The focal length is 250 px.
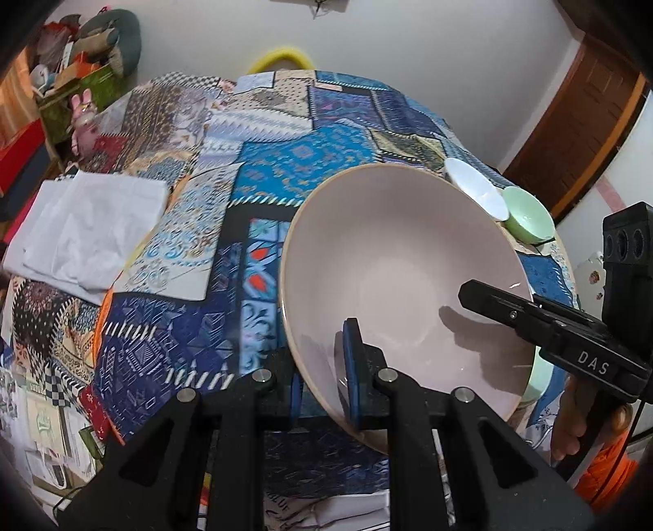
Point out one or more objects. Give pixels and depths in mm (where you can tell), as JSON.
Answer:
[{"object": "patchwork tablecloth", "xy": [286, 163], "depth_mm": 338}, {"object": "pale pink plate", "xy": [400, 266], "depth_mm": 163}, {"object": "folded white cloth", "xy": [86, 229]}, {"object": "small green bowl", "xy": [527, 217], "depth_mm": 423}, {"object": "wooden door", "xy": [580, 123]}]

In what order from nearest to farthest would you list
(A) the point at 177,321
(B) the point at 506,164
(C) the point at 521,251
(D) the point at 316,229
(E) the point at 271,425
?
1. (E) the point at 271,425
2. (D) the point at 316,229
3. (A) the point at 177,321
4. (C) the point at 521,251
5. (B) the point at 506,164

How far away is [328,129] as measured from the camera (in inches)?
16.89

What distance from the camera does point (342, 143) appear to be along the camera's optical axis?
1.332ft

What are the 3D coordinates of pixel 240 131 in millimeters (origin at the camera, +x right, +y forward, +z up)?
(-182, 454, 279)

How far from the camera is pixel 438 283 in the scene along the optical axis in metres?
0.164

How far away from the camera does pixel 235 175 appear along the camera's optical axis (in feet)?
1.067

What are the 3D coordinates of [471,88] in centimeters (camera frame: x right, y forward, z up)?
(105.8, 127.4, 128.7)

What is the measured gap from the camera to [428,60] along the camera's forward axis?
111.6cm

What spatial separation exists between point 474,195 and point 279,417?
0.477 metres

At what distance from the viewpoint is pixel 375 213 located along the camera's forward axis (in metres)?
0.150

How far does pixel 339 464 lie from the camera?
0.148 m

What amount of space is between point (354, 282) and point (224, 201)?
0.224 m

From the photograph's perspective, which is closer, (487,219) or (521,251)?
(487,219)

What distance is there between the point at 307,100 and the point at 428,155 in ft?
1.199

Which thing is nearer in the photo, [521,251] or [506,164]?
[521,251]

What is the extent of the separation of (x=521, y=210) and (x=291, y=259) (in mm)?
570

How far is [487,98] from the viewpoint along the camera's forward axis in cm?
133.4
